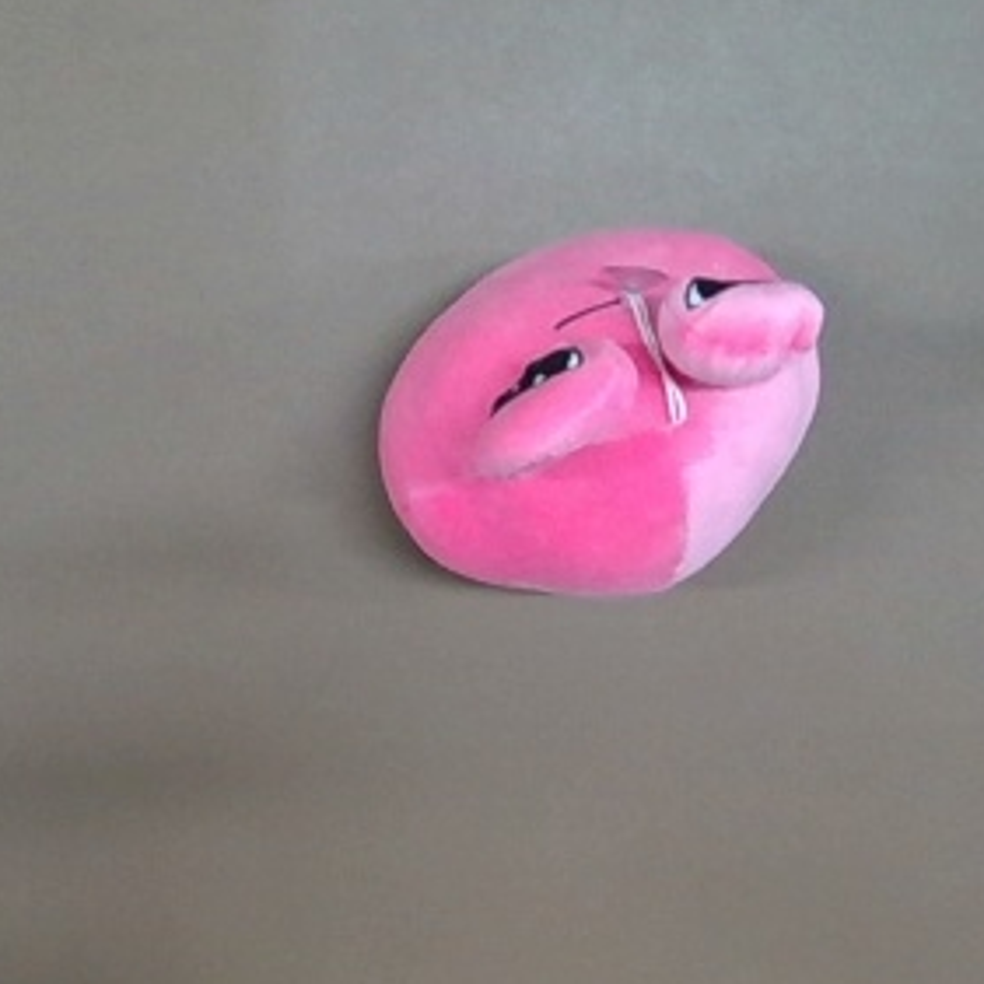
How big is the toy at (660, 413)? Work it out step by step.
Real size: about 18.0 cm
Edge pixels: (383, 413), (810, 413)
Apparent size = 810 - 383 = 427 px
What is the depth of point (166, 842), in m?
0.71
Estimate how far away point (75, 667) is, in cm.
67.9
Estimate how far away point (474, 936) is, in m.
0.72
